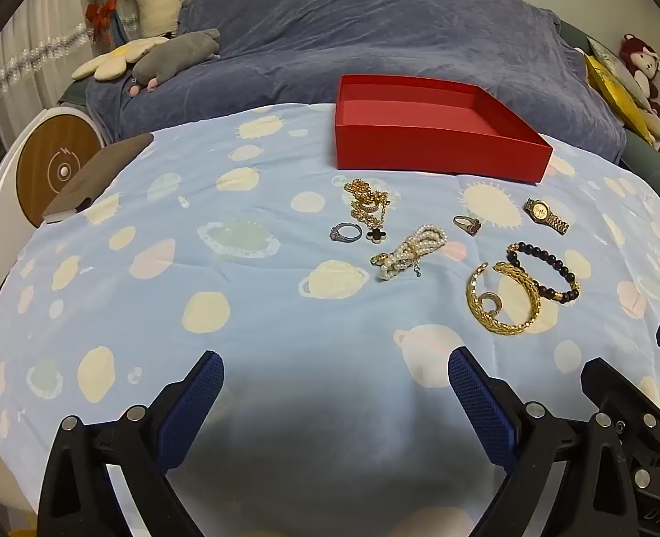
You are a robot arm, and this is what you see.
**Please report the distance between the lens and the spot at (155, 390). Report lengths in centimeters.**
Approximately 13.5 centimeters.

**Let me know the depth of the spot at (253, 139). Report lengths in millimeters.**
Approximately 323 millimeters.

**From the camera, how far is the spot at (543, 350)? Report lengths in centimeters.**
Approximately 13.8 centimeters.

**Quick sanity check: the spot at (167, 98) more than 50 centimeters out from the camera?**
Yes.

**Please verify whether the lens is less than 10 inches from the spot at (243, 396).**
Yes.

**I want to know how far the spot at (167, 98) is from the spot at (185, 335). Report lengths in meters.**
Approximately 0.988 meters.

